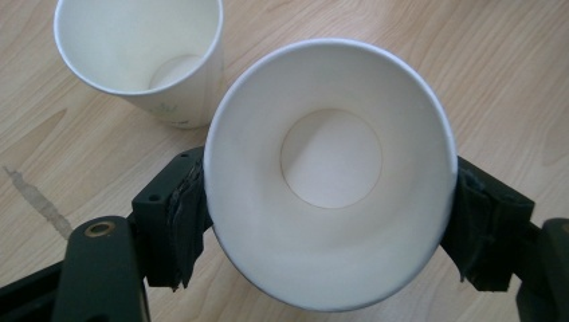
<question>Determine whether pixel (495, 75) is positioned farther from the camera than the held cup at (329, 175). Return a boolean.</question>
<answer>true</answer>
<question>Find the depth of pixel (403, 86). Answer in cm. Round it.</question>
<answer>That's 9 cm.</answer>
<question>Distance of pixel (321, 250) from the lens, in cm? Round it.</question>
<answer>Estimated at 10 cm.</answer>
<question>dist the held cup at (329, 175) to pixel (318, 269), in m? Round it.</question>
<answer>About 0.05 m.</answer>
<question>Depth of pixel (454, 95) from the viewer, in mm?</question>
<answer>212 mm.</answer>
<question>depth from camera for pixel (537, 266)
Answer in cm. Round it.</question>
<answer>6 cm, roughly.</answer>
